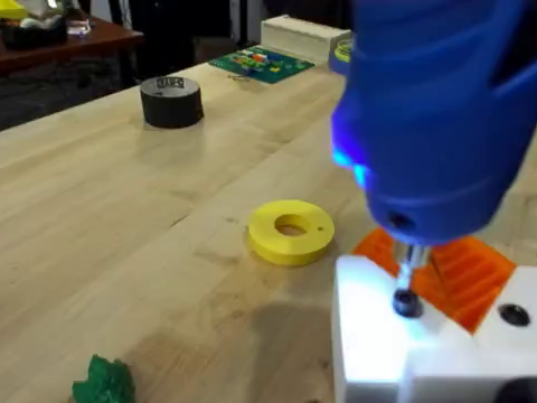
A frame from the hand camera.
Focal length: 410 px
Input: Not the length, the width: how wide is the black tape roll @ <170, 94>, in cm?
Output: 8.1 cm
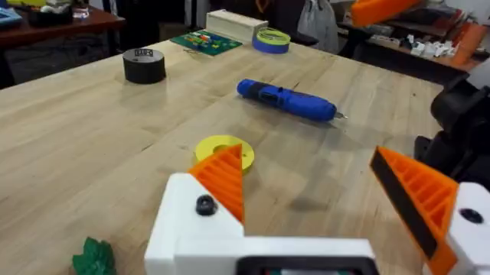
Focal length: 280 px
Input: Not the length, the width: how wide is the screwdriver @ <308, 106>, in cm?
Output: 4.1 cm
